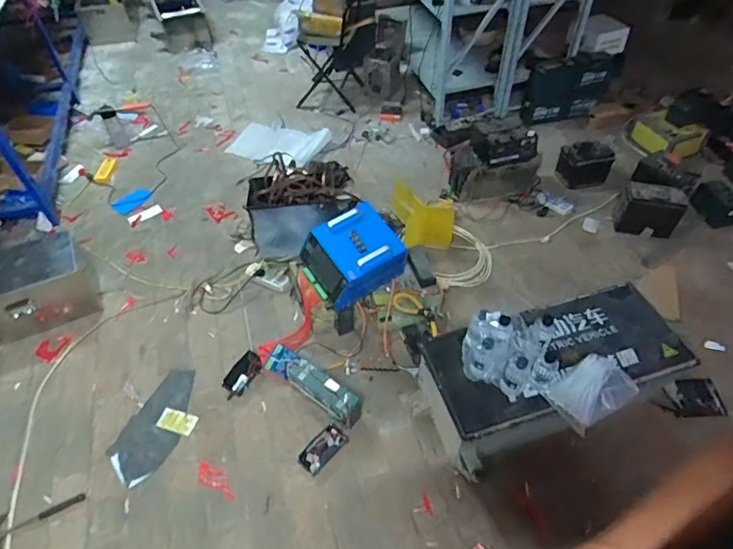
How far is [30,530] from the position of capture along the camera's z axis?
4.451ft

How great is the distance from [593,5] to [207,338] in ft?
7.881

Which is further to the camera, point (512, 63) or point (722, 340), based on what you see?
point (512, 63)

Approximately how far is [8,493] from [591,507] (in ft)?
5.704

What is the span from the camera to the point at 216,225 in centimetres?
227.5

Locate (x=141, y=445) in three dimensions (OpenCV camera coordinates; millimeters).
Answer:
(-724, 553, 1542)

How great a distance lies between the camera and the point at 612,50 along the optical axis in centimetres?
245.1

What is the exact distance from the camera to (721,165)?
7.116 ft

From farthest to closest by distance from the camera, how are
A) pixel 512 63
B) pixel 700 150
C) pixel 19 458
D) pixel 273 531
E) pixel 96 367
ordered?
pixel 512 63, pixel 700 150, pixel 96 367, pixel 19 458, pixel 273 531

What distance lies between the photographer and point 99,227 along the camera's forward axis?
225.1cm

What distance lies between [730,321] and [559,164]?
93.9 cm

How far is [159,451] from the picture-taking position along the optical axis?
5.023 ft

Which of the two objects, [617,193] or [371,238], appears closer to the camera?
[371,238]

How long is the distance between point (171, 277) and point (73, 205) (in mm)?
776

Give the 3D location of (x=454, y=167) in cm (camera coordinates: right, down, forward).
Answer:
(40.6, -49.6, 221.2)

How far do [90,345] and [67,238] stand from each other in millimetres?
441

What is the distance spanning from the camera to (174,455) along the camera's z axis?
1.524 meters

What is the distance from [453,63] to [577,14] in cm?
62.9

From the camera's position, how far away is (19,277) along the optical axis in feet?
5.695

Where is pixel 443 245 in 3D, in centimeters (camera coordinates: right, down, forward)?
(34.6, -13.1, 215.3)

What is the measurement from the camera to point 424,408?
158.6 cm

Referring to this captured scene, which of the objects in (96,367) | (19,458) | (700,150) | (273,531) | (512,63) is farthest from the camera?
(512,63)

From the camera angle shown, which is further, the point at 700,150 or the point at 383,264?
the point at 700,150
